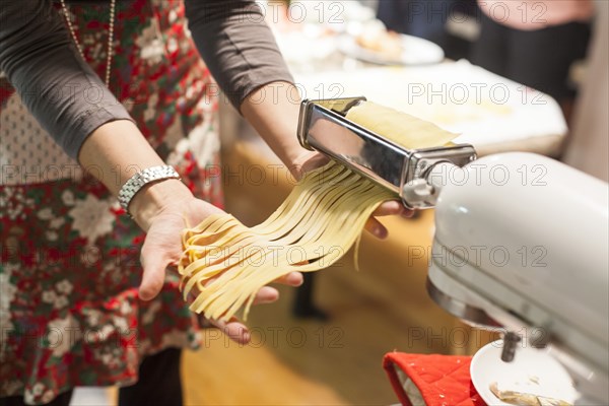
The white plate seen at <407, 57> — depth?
about 2.69 m
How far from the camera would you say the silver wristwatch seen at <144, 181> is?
about 1.30 m
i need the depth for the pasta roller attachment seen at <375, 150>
about 1.17 m
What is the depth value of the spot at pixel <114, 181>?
about 1.33 m
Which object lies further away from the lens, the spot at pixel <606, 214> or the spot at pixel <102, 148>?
the spot at pixel <102, 148>
